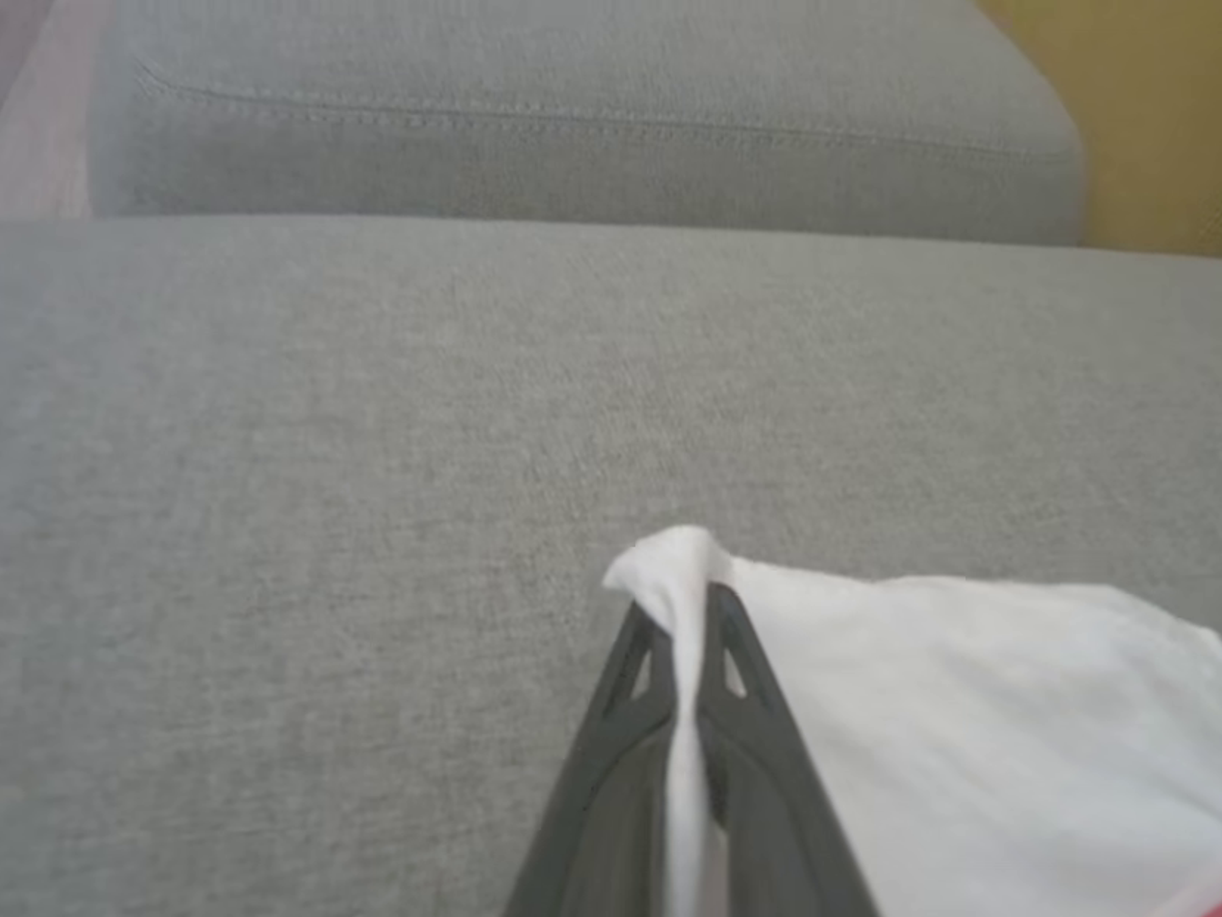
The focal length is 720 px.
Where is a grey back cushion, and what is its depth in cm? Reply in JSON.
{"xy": [724, 103], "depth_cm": 34.6}
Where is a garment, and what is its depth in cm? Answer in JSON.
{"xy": [1118, 882], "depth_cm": 10.6}
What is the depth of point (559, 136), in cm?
32.3
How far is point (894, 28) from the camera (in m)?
0.404
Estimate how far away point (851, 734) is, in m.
0.113
